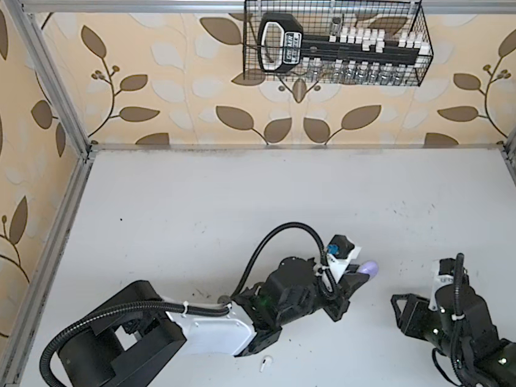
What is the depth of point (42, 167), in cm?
106.8
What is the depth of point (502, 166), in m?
1.189
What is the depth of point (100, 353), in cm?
48.0
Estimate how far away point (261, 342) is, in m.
0.667
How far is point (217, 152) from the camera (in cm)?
122.6
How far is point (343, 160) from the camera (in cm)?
121.1
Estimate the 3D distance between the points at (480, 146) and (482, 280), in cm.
43.0
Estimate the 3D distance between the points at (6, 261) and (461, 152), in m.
1.137
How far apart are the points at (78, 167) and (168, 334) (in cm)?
91.3
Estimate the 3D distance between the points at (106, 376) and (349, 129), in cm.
92.4
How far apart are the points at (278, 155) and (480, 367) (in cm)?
74.8
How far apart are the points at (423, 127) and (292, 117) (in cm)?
35.0
